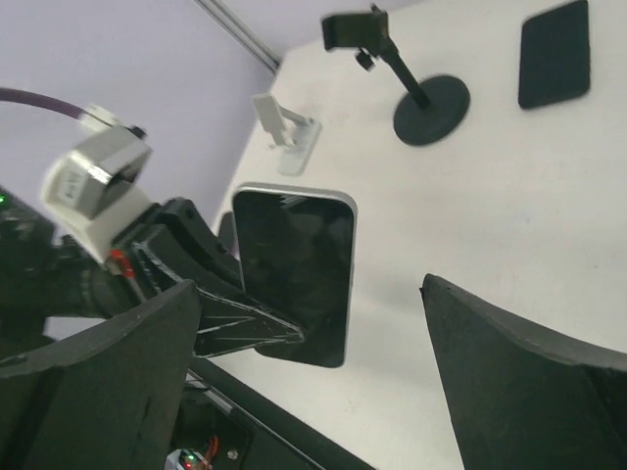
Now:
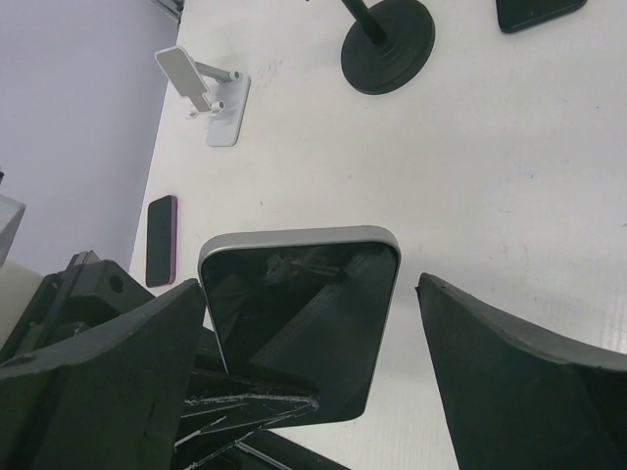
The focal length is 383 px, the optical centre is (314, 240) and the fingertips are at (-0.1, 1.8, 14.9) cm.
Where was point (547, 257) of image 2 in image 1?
[530, 286]
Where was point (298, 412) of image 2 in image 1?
[289, 339]
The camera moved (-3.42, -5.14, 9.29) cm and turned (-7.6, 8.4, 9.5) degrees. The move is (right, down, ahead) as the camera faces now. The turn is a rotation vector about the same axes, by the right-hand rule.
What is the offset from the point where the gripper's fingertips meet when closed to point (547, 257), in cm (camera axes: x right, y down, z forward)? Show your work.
Same point in image 1: (530, 286)
Lens distortion: small
Corrected for the turn = (530, 286) rotated by (7.6, -8.4, -9.5) degrees = (461, 204)
Parallax in x = 461 - 547 = -86 px
Pixels from centre = 461 - 314 = 147 px
Depth = (focal length * move right - pixels from centre * move ahead) / parallax = (383 * (-3.42) - 147 * 9.29) / (-86) = (-1309.86 - 1365.63) / (-86) = -2675.49 / (-86) = 31.1 cm
Right of the camera = (x - centre x) * depth / focal length = (547 - 314) * 31.1 / 383 = 18.9 cm
Down from the camera = (y - centre y) * depth / focal length = (257 - 240) * 31.1 / 383 = 1.4 cm
Offset = (right, down, depth) - fingertips = (18.9, 1.4, 31.1) - (-0.1, 1.8, 14.9) = (19.0, -0.4, 16.2) cm
Between the fingers? no
